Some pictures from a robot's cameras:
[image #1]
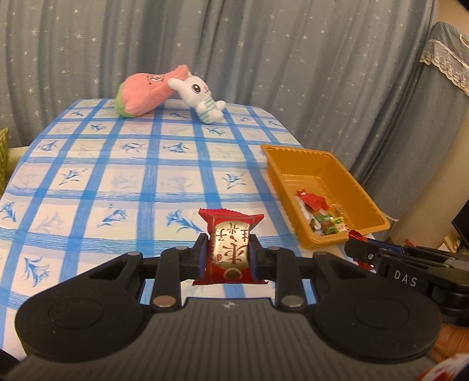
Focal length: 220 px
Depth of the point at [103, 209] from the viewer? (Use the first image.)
roughly 33.2 cm
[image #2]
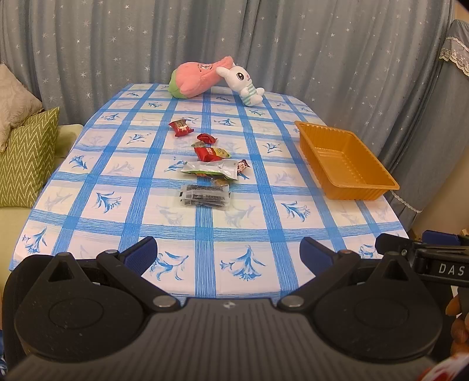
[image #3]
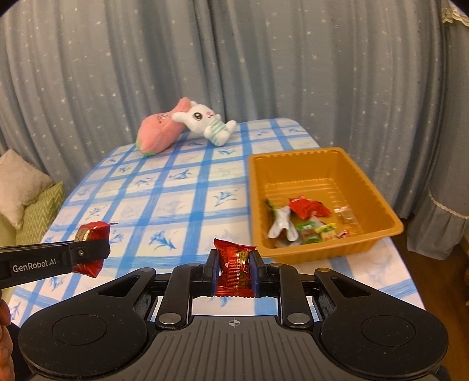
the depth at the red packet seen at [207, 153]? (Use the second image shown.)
roughly 45.3 cm
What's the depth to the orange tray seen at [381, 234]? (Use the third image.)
roughly 23.8 cm
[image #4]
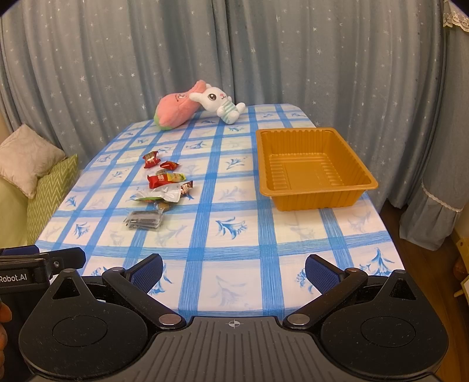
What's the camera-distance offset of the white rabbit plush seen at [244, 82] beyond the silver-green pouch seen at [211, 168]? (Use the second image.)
roughly 26.4 cm
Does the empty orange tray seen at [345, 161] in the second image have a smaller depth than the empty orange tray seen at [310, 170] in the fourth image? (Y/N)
N
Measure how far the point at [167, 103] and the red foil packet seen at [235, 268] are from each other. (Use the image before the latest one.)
roughly 95.8 cm
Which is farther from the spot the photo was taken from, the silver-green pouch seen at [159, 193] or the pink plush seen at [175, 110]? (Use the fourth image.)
the pink plush
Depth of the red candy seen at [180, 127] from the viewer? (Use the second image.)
roughly 53.1 cm
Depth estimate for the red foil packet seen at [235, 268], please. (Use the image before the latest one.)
roughly 13.0 cm
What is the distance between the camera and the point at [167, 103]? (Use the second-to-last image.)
roughly 89.4 cm
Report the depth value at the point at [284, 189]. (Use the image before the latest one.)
roughly 45.5 cm
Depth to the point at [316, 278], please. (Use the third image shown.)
roughly 8.3 cm
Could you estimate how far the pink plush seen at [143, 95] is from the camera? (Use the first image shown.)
roughly 54.5 cm
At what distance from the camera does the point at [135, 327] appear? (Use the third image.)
roughly 5.0 cm
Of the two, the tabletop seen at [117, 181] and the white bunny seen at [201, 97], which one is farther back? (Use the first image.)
the white bunny
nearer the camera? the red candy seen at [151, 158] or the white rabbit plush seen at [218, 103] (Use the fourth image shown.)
the red candy
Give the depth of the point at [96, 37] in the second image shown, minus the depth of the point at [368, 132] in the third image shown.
-25.6 cm
